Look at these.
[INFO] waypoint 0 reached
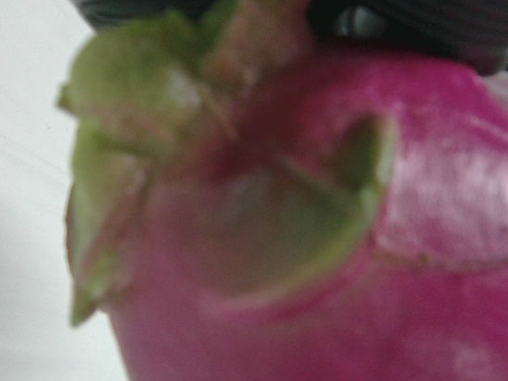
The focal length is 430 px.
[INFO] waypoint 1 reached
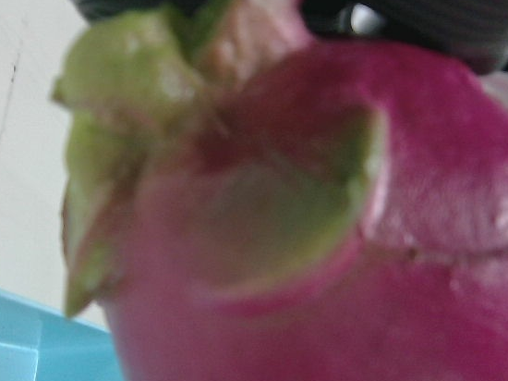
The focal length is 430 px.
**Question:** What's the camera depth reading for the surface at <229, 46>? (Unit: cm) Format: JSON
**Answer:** {"value_cm": 6.9}

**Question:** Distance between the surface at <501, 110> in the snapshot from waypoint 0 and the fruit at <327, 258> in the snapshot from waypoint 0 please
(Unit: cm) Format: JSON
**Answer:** {"value_cm": 4.2}

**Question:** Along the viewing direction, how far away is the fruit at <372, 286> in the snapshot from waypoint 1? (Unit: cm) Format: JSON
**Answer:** {"value_cm": 6.4}

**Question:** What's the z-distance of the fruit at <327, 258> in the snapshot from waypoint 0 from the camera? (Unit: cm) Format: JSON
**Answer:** {"value_cm": 6.4}

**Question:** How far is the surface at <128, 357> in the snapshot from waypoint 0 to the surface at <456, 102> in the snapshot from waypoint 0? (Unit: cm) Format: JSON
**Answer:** {"value_cm": 7.7}

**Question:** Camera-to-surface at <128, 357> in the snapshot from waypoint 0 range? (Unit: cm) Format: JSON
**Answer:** {"value_cm": 8.5}

